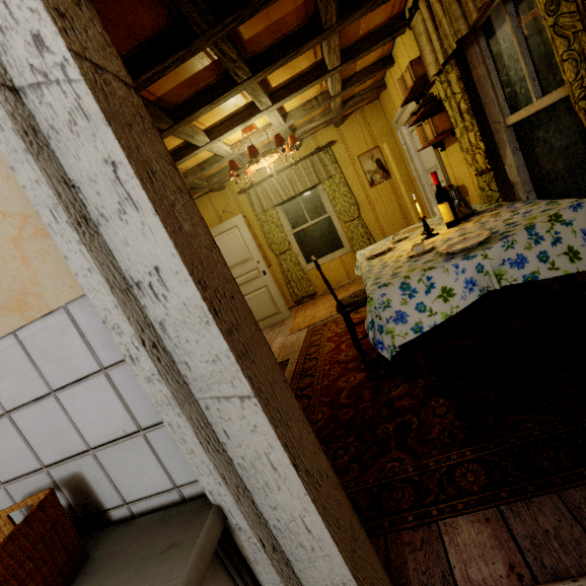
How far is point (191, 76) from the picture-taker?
2.71 metres

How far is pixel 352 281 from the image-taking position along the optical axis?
6634mm

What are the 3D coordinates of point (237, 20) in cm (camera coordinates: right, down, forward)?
(-36, -181, 213)

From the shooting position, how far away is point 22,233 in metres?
0.77

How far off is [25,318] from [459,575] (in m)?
1.65

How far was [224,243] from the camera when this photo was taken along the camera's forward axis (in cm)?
597

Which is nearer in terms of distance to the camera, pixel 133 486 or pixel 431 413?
pixel 133 486

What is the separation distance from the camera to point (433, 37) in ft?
7.82

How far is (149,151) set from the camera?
30.9 inches

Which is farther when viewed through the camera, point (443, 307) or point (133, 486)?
point (443, 307)

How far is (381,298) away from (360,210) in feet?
15.4

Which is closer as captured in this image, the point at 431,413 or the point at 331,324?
the point at 431,413

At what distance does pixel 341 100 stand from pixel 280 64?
6.76 ft

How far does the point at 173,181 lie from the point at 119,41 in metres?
1.92

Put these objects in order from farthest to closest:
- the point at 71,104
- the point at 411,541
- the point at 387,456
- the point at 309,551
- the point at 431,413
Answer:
the point at 431,413
the point at 387,456
the point at 411,541
the point at 309,551
the point at 71,104

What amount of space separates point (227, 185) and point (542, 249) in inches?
232

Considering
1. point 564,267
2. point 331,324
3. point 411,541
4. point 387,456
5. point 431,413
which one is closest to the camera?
point 411,541

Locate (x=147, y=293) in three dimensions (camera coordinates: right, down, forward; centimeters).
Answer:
(-33, 0, 75)

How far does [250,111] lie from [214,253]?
138 inches

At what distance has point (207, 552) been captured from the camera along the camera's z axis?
72 centimetres

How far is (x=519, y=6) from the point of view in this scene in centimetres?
186

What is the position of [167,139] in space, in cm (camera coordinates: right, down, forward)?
(-139, -171, 362)

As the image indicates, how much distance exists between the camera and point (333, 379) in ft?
10.0
